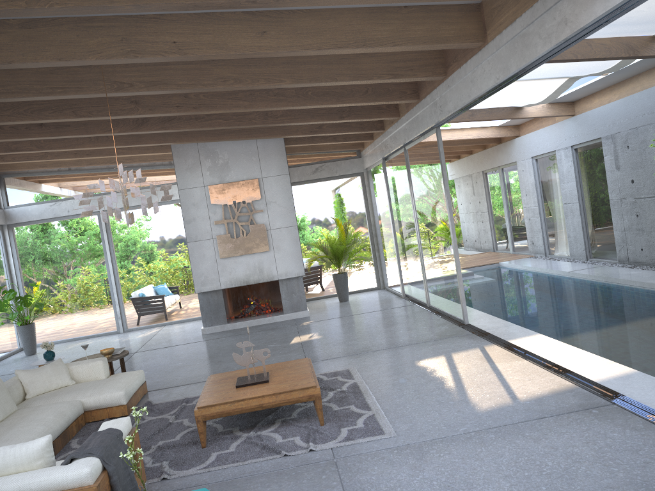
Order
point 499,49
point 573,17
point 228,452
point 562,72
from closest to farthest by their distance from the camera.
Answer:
1. point 573,17
2. point 228,452
3. point 499,49
4. point 562,72

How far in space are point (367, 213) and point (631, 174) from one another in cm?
528

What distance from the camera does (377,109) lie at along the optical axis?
884 cm

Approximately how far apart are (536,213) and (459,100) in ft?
28.4

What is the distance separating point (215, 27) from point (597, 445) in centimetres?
451

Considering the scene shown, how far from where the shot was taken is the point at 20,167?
1151cm

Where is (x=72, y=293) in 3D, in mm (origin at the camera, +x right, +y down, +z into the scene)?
(-5498, 1028, 12235)

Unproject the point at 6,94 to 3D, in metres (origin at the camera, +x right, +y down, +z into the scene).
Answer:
(-3.43, -1.62, 6.06)

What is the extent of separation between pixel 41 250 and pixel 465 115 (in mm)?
9389

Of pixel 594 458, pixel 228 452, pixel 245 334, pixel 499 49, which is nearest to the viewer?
pixel 594 458

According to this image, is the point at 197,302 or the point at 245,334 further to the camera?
the point at 197,302

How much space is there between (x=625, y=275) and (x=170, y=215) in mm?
9008

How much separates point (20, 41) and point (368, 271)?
903 centimetres

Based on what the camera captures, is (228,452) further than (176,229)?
No

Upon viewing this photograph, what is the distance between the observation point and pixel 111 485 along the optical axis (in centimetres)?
340

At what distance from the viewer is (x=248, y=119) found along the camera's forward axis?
340 inches

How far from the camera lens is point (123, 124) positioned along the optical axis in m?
8.45

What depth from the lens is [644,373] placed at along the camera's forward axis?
483cm

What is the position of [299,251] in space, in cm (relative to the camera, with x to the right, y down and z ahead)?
(-52, 11, 1056)

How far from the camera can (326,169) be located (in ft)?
41.6

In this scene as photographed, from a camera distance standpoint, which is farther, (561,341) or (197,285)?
(197,285)

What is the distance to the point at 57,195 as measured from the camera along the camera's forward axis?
12.1 metres

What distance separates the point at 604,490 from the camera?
312cm
